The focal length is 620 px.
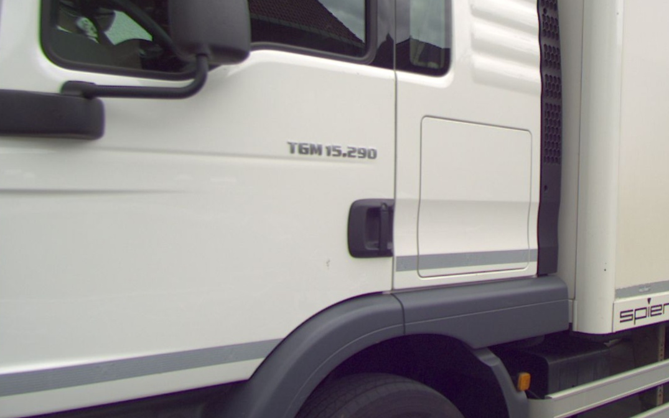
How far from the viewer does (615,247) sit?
8.39ft

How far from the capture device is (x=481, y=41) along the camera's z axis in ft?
6.63

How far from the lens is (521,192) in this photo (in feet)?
7.95

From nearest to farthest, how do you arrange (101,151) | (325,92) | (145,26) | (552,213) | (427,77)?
(101,151)
(145,26)
(325,92)
(427,77)
(552,213)

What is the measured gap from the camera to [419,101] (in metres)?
2.14

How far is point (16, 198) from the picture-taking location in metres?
1.50

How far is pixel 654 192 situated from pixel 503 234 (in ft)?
3.09

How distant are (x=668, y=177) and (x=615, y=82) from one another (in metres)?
0.60

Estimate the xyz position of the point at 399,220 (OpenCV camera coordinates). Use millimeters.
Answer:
(210, 36, 1965)

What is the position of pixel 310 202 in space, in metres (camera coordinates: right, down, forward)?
(-0.06, -0.02, 1.79)

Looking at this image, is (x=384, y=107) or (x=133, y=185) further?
(x=384, y=107)

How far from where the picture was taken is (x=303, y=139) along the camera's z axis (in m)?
1.93

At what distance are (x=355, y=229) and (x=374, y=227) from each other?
118mm

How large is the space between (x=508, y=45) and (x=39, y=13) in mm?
1611

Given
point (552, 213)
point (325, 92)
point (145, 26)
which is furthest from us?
point (552, 213)

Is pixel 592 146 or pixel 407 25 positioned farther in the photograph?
pixel 592 146

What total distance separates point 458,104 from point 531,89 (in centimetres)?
57

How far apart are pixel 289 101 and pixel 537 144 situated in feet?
4.04

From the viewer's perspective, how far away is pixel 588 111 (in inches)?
102

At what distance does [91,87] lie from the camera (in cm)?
150

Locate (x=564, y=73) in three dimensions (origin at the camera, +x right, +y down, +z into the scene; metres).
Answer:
(0.98, -0.56, 2.53)

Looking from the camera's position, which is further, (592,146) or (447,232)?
(592,146)

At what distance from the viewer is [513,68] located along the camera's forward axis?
2370mm
